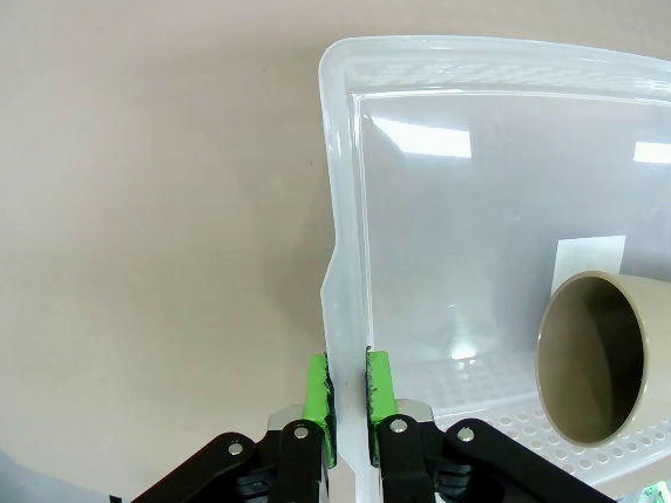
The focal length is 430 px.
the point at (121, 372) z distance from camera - 275 mm
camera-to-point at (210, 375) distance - 268 mm
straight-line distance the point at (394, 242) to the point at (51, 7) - 247 mm
